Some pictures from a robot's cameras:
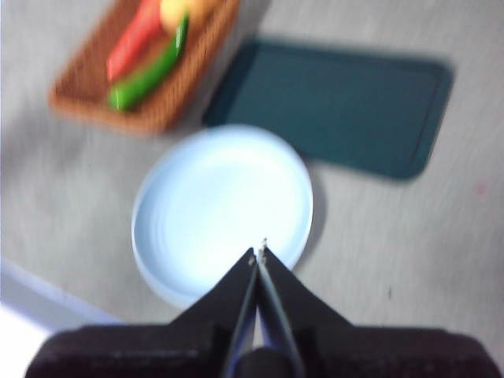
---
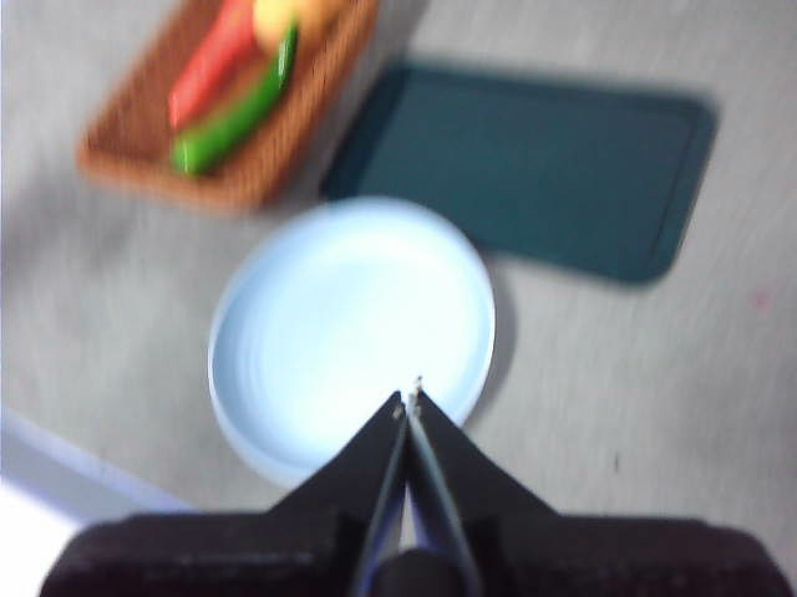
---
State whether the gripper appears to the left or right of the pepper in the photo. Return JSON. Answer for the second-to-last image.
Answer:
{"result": "right"}
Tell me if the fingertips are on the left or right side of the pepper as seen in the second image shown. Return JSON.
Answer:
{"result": "right"}
